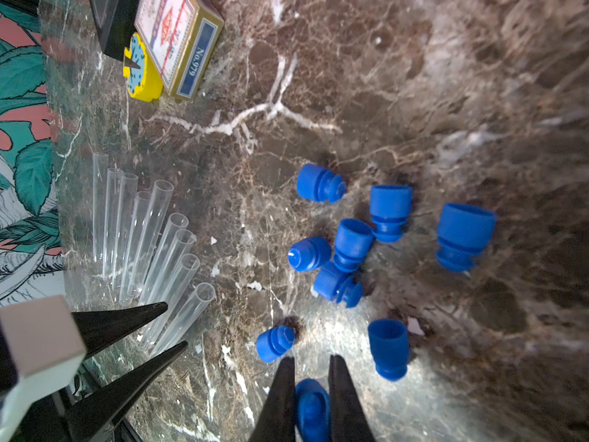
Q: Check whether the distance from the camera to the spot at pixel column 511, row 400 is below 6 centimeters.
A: No.
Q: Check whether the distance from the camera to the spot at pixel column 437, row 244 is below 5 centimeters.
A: No.
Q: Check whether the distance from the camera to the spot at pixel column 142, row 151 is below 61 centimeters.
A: Yes.
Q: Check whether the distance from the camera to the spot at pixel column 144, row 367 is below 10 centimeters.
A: No.
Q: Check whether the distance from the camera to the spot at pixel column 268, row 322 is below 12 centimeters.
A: No.
